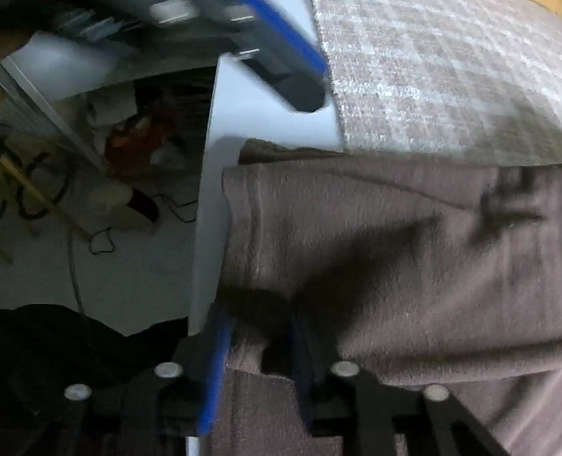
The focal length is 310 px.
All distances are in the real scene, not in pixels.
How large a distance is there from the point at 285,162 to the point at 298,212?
25 mm

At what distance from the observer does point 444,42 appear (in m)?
0.216

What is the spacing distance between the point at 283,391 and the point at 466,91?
24.3cm

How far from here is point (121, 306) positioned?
0.914 meters

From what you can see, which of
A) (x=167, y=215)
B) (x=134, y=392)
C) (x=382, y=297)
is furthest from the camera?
(x=167, y=215)

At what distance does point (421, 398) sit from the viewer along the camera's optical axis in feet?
0.231

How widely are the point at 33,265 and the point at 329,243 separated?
4.359 ft

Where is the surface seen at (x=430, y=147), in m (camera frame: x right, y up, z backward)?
(0.095, 0.050, -0.172)

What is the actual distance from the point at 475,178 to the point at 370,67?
0.113 m

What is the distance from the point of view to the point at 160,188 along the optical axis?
3.413 feet

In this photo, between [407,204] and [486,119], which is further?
[486,119]

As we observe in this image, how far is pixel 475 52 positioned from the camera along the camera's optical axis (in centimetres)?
21.5

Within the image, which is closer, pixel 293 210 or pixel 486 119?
pixel 293 210

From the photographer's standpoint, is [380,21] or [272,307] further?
[380,21]

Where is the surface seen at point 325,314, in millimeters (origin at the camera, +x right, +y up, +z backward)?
(18, -34, -119)

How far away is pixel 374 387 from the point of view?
0.239 ft

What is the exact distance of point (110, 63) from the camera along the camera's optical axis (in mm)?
535

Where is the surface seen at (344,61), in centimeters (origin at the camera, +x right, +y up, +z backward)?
(4.9, 12.2, -19.9)

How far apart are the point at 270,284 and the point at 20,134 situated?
3.599 feet

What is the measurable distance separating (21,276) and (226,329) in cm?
136.1

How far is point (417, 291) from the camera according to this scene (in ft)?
0.375

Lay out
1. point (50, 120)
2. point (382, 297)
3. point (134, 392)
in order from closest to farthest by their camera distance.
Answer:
point (134, 392), point (382, 297), point (50, 120)

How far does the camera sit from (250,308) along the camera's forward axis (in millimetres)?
123
